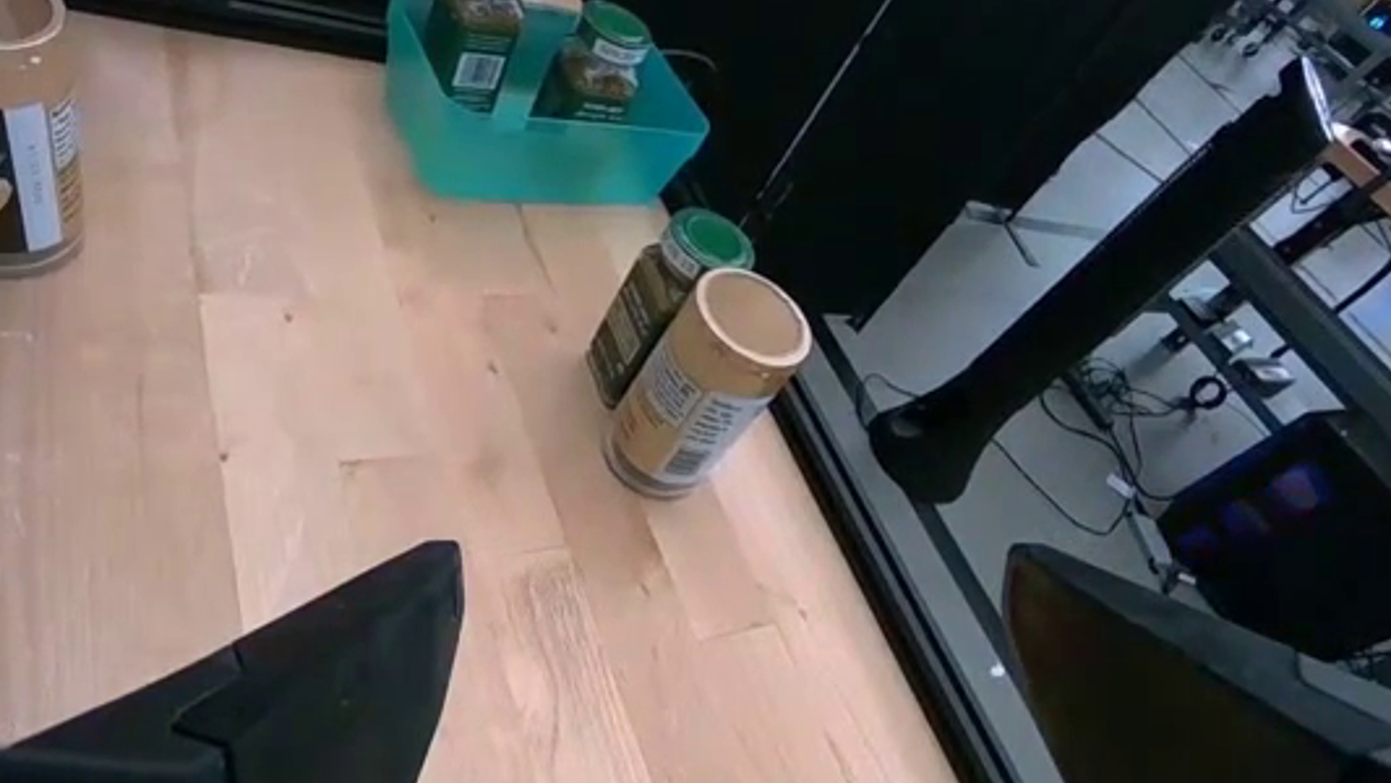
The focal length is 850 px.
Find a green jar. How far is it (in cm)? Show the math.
Location: (591, 82)
Opposite edges: (577, 118), (621, 9)
Size in pixels = sqrt((621 - 577)^2 + (118 - 9)^2) = 118 px
Real size: about 6.7 cm
Distance from the camera = focal length * real size / size in pixels = 850 * 6.7 / 118 = 48.3 cm
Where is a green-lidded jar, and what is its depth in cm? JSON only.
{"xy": [703, 244], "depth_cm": 39.8}
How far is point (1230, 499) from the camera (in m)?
2.065
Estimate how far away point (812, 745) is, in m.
0.387
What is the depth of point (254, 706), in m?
0.063
